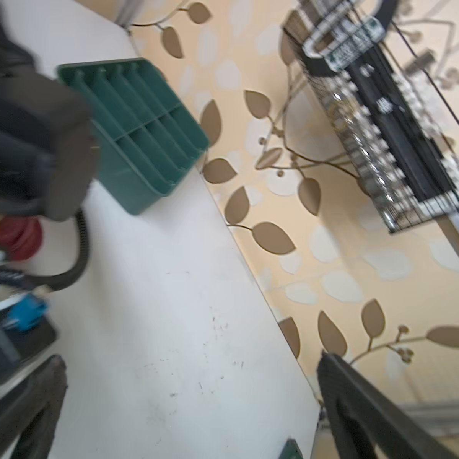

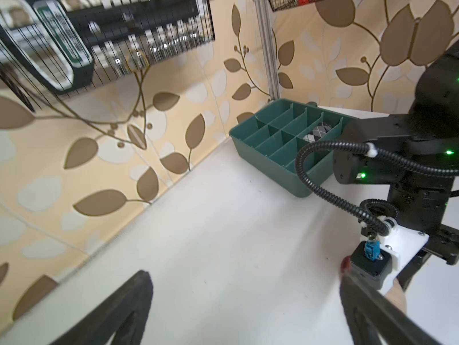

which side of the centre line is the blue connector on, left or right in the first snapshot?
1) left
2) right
1
